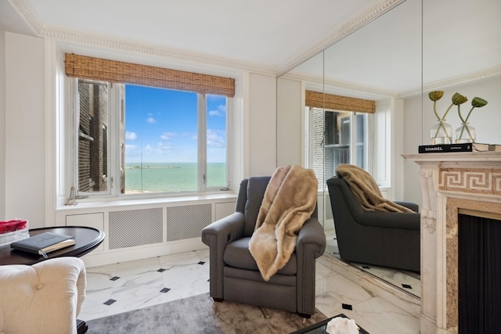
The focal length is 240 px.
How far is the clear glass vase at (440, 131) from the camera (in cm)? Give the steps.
Opposite edges: (442, 121), (442, 144)
Actual span ≈ 14.7 cm
Apparent span = 144 − 121 = 23 px
Depth = focal length × actual span ÷ apparent span = 240 × 14.7 ÷ 23 = 153.4 cm
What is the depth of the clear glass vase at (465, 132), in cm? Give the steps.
Opposite edges: (455, 133), (476, 133)
Actual span ≈ 12.6 cm
Apparent span = 476 − 455 = 21 px
Depth = focal length × actual span ÷ apparent span = 240 × 12.6 ÷ 21 = 144.0 cm
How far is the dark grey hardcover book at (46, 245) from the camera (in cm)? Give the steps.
Opposite edges: (10, 244), (75, 241)
Actual span ≈ 38.4 cm
Apparent span = √((75 − 10)² + (244 − 241)²) = 65 px
Depth = focal length × actual span ÷ apparent span = 240 × 38.4 ÷ 65 = 141.8 cm
